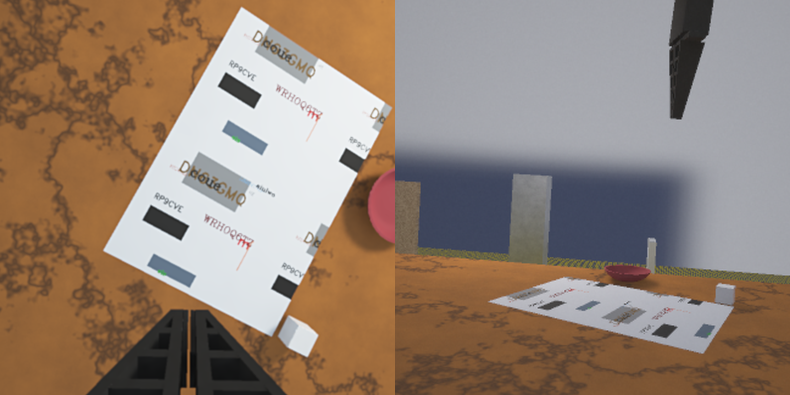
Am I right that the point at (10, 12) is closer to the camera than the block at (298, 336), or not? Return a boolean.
True
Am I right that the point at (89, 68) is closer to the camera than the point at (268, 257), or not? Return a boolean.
True
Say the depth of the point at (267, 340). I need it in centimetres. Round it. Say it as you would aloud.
Forty-two centimetres.
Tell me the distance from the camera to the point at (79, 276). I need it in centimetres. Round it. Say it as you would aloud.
Thirty-eight centimetres.
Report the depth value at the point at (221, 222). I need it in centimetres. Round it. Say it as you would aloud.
Forty centimetres.
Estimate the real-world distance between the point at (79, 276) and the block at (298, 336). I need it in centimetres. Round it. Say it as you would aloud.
Twenty-four centimetres.
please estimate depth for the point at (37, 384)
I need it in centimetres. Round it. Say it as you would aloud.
Thirty-eight centimetres.
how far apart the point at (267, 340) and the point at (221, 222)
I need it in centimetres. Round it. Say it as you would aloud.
Fourteen centimetres.
